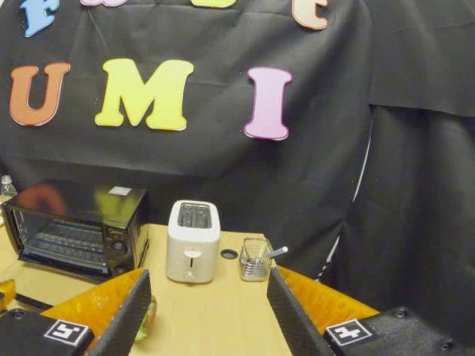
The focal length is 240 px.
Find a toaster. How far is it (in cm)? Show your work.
Position in the image: (190, 253)
Endpoints: (168, 240), (218, 242)
Apparent span = √((218 − 168)² + (242 − 240)²) = 50 px
True span ≈ 10.8 cm
Distance from the camera = focal length × true span / apparent span = 240 × 10.8 / 50 = 51.8 cm
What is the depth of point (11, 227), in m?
0.450
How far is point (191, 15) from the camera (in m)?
0.732
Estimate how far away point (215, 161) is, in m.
0.850
